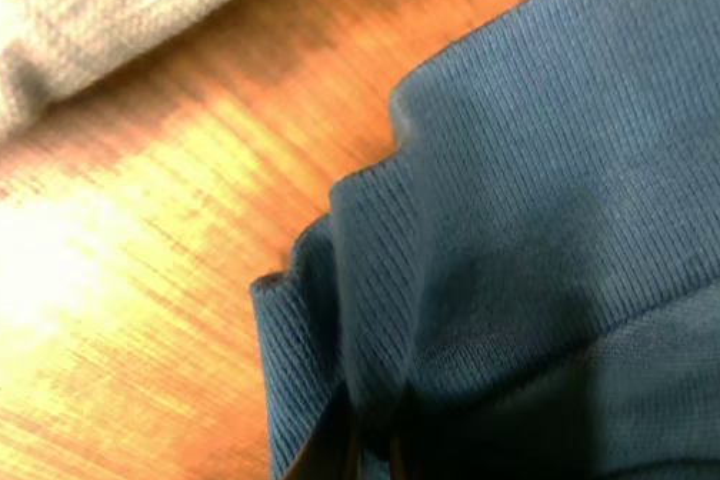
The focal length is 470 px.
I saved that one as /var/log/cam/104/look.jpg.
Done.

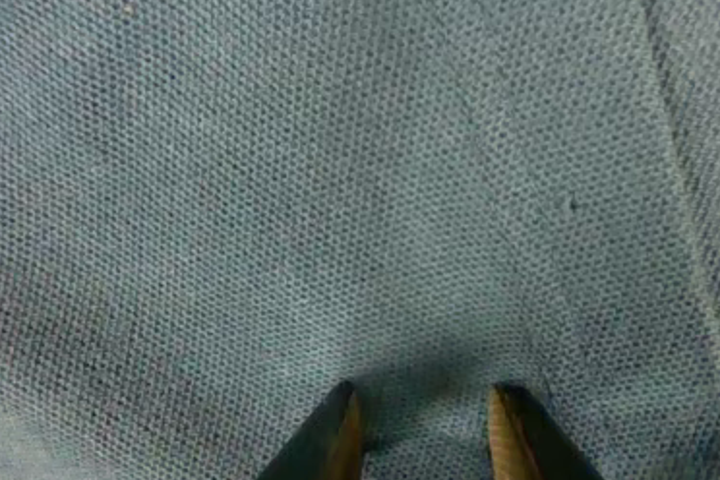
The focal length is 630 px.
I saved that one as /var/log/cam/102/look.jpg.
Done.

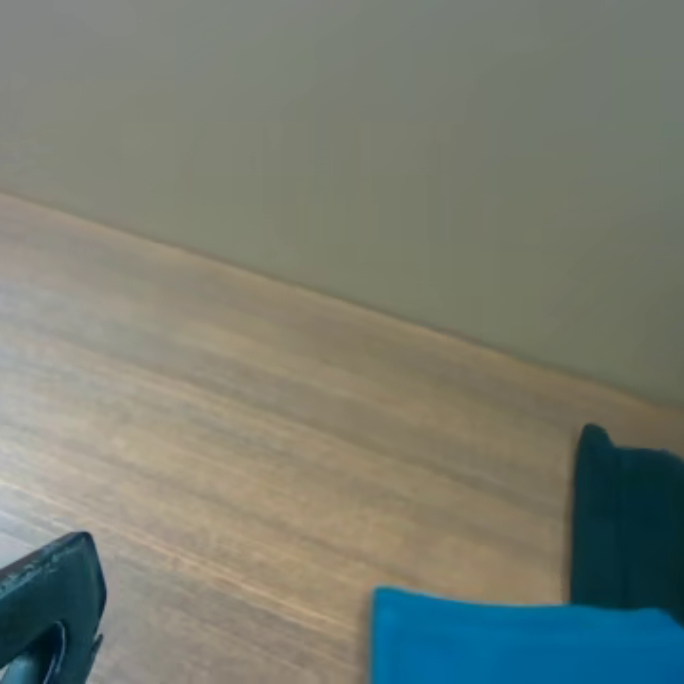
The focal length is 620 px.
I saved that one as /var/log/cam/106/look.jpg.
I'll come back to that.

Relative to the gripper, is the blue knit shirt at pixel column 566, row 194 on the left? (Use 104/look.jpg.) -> No.
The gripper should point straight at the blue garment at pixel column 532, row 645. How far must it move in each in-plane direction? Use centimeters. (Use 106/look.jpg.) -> Right 5.8 cm, down 18.7 cm.
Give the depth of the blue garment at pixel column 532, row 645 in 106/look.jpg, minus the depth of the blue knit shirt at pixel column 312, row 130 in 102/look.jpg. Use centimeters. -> 21.7 cm.
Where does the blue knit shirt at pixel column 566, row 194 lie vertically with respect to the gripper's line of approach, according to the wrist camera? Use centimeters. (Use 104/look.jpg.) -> Up 3.7 cm.
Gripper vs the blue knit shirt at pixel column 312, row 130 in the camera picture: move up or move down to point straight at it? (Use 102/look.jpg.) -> Up.
